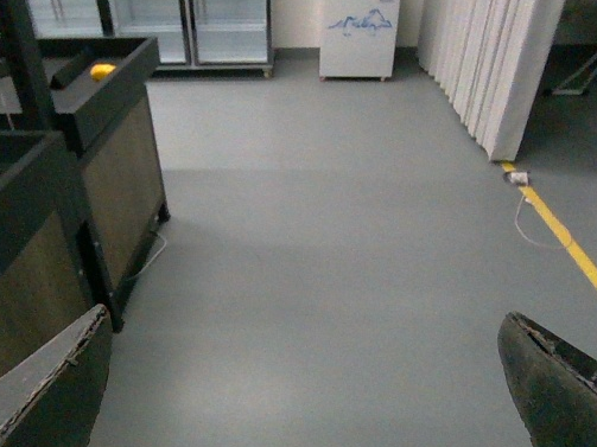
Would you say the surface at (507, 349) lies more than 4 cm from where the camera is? yep
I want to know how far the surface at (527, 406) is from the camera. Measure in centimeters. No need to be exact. 9 cm
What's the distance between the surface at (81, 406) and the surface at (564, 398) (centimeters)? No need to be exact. 9 cm
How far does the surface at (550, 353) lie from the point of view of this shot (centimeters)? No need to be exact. 9 cm
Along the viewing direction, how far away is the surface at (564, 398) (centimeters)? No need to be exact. 8 cm
